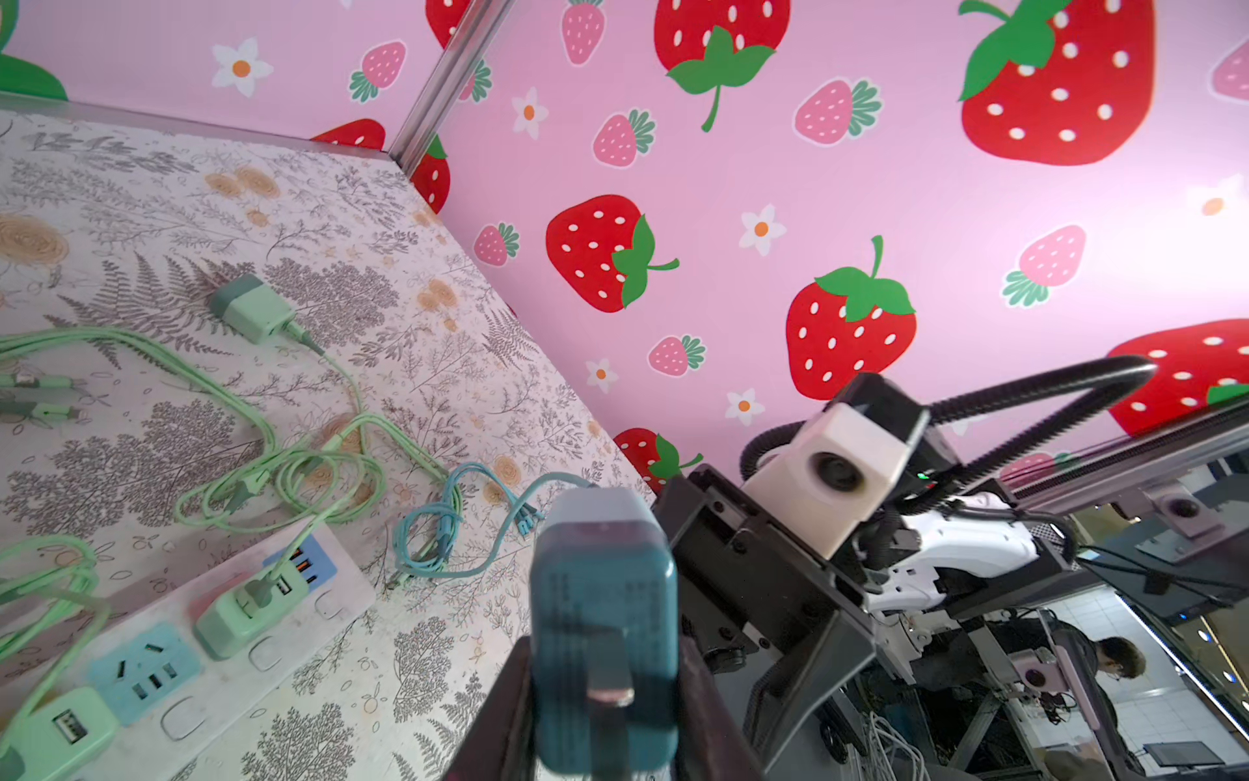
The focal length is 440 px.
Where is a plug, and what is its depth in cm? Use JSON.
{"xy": [257, 603], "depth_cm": 22.5}
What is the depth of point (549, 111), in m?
0.665
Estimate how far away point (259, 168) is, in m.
0.493
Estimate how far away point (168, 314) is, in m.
0.351
